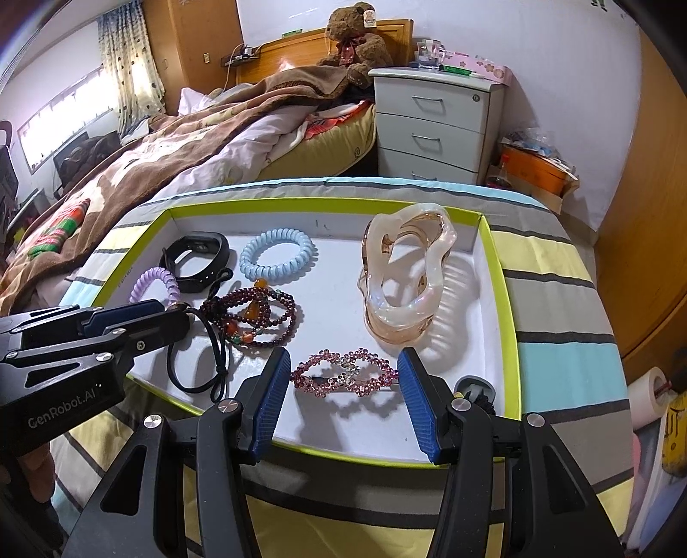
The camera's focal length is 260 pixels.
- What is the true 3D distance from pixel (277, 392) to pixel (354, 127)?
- Roughly 90 cm in a straight line.
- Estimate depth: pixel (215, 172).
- About 49 cm from the camera.
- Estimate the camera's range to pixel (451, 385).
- 12 cm from the camera.
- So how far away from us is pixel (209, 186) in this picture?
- 48 cm.
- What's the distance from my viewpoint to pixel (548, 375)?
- Around 11 cm.
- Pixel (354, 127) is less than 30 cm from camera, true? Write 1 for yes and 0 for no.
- 0
